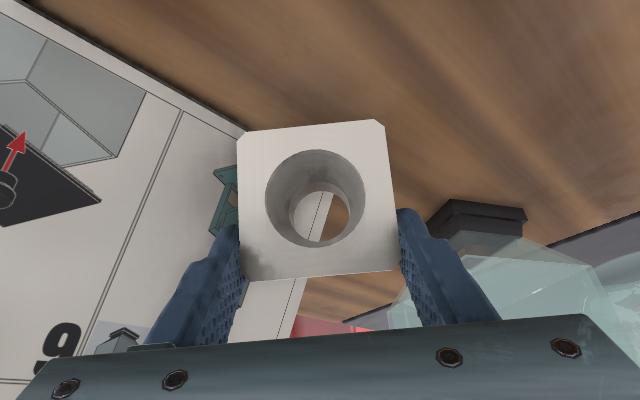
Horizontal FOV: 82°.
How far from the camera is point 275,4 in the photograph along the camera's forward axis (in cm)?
15.3

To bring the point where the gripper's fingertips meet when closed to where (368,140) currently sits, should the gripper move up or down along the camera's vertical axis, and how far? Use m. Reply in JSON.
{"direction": "up", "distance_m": 0.041}

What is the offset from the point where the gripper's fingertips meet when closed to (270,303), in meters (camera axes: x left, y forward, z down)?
(0.029, 0.055, 0.046)

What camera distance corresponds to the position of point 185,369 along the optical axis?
7.0cm

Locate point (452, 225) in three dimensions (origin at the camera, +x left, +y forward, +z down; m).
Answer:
(-0.103, 0.284, 0.020)

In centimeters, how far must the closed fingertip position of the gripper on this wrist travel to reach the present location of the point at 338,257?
2.1

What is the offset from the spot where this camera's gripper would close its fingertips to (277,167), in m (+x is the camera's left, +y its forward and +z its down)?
(0.018, -0.007, -0.030)

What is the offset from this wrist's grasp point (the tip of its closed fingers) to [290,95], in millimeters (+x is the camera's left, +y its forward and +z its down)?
(15, 29, -71)

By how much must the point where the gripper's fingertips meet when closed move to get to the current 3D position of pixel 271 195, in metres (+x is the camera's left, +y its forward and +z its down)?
(0.021, -0.003, -0.018)

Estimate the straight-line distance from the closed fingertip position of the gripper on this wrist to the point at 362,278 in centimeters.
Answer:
25.9

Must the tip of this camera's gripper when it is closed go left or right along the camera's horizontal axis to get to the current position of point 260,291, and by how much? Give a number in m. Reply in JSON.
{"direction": "left", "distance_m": 0.035}

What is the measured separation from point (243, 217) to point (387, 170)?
0.063 meters

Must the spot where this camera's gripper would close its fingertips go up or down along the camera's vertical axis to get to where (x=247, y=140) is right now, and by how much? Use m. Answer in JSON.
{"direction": "up", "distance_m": 0.042}

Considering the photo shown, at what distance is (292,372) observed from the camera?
0.219ft

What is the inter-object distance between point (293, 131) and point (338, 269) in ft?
0.202

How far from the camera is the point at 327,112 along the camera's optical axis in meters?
0.203

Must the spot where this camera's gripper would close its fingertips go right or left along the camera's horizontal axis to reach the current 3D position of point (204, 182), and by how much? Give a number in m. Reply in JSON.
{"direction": "left", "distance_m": 0.060}

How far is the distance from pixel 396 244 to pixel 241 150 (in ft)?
0.250

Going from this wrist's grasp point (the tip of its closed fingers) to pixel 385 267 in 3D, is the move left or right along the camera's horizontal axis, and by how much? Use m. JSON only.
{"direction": "right", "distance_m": 0.026}

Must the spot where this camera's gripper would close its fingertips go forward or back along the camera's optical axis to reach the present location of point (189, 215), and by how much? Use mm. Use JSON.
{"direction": "forward", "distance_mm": 23}
